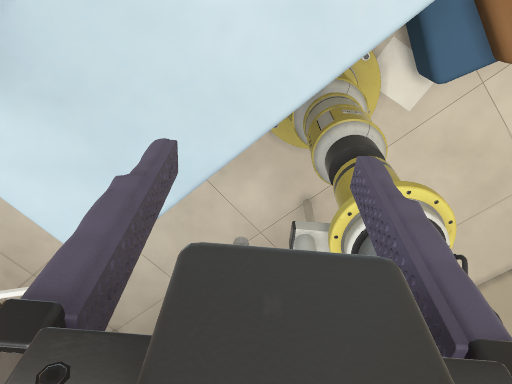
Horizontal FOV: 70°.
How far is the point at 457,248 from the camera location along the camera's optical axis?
63.17 inches

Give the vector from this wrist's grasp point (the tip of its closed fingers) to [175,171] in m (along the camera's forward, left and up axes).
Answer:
(-0.004, 0.041, -0.004)

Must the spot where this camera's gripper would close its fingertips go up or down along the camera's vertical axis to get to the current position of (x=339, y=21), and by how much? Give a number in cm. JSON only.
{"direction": "up", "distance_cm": 21.3}

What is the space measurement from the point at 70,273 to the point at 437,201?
0.48 metres

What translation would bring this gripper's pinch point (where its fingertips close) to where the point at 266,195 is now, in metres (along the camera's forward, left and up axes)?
(1.326, -0.039, -0.027)

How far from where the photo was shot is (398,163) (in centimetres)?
141.0

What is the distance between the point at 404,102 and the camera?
129.0cm

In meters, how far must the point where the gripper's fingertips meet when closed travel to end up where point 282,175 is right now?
1.28

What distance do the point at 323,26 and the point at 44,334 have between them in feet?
1.66

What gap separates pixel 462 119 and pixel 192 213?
43.41 inches

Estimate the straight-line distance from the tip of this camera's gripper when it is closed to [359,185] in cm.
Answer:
4.3

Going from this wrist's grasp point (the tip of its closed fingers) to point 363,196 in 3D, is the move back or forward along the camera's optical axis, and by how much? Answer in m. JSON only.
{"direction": "back", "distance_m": 0.018}

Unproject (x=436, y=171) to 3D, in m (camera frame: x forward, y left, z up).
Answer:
(1.423, -0.707, 0.080)

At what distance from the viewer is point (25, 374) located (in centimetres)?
5.4

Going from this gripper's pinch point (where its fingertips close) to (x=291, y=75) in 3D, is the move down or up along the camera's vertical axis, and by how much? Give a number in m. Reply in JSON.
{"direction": "up", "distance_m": 0.153}

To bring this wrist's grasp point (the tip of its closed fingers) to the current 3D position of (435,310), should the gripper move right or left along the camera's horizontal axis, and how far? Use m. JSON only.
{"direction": "right", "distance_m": 0.039}

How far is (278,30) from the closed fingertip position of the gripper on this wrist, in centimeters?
38.2

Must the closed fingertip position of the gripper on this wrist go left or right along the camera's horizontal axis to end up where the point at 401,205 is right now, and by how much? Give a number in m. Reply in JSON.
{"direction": "right", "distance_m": 0.046}

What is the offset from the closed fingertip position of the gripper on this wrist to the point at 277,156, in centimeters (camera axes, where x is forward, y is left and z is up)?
(123.9, -7.9, 12.5)

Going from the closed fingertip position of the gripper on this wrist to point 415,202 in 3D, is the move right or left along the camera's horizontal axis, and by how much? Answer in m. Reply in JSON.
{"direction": "right", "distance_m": 0.052}
